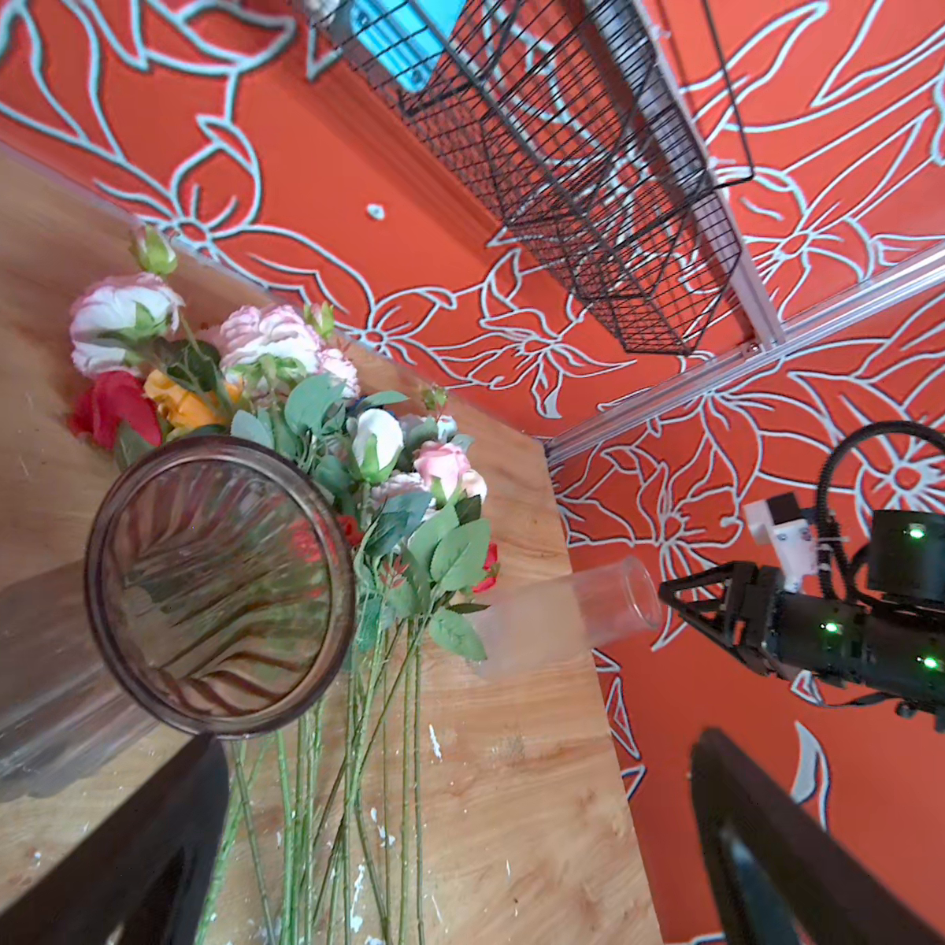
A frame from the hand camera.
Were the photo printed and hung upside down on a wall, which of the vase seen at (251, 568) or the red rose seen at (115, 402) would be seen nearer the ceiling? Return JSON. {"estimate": "the vase"}
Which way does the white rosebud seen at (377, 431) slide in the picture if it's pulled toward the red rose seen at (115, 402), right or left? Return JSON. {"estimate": "left"}
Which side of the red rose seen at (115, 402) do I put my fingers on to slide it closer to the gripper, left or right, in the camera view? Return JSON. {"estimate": "left"}
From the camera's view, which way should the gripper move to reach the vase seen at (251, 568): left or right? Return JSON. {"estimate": "left"}
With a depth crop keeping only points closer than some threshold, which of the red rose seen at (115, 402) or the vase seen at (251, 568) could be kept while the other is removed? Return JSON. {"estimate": "the vase"}
